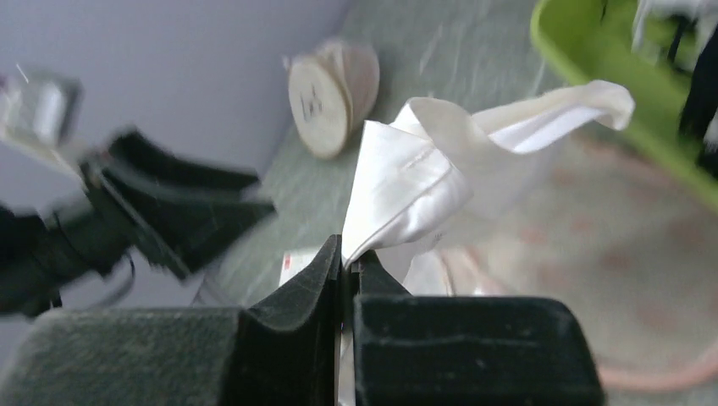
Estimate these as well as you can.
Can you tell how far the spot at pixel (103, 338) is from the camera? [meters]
The depth is 0.032 m.
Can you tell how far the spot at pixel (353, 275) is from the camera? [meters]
The depth is 0.102 m.
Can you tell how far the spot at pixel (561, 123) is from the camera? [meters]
The depth is 0.157 m.
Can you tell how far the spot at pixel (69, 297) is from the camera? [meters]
The depth is 0.589 m.
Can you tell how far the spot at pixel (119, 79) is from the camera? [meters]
The depth is 0.566 m.
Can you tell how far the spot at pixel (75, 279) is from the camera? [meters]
The depth is 0.269 m.
